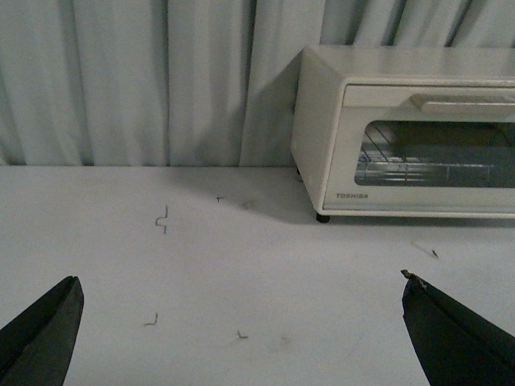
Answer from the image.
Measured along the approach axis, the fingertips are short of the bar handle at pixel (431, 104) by 0.334 m.
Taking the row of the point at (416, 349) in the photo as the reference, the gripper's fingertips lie above it.
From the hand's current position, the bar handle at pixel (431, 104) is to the right.
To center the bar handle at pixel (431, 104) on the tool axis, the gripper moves 0.240 m right and 0.054 m down.
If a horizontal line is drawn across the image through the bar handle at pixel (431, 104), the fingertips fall below it.
